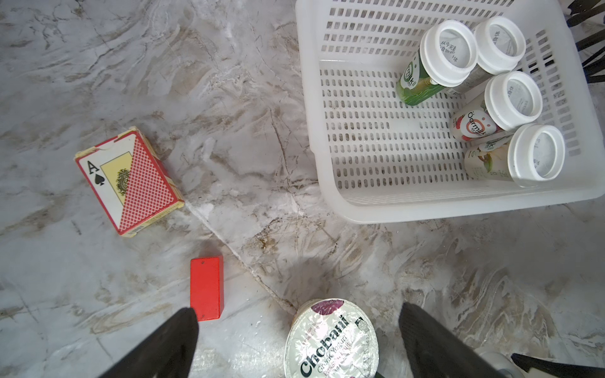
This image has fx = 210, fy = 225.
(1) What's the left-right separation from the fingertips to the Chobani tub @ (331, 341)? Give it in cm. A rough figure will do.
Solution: 3 cm to the right
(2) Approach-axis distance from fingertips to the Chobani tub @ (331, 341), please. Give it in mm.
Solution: approx. 61 mm
